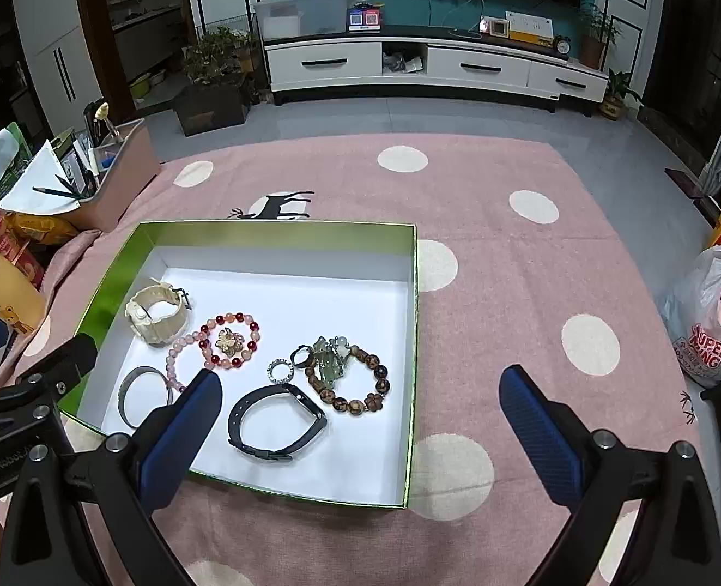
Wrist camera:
### Depth to the box seen at x=280, y=231, please. Tell me briefly.
Its depth is about 279 millimeters.

### Depth to the spot at x=252, y=411, please. Tell me briefly.
Its depth is about 245 millimeters.

### Depth to the spot at x=219, y=535, please. Tell me briefly.
Its depth is about 185 millimeters.

### Depth to the spot at x=134, y=282, please. Tell me briefly.
Its depth is about 284 millimeters.

